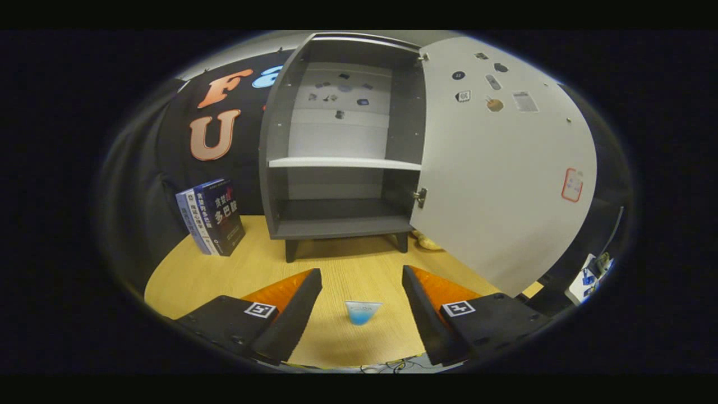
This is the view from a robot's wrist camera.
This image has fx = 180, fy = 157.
1. The point at (239, 150) and the point at (437, 88): which of them is farther from the lens?
point at (239, 150)
2. The point at (252, 242) and the point at (485, 176): which of them is farther from the lens?
point at (252, 242)
3. The point at (266, 234) and the point at (436, 302): which of them is farther from the lens?
point at (266, 234)
4. Does the gap between the lens and the point at (496, 148) exceed 100 mm? Reply YES or NO.
YES.
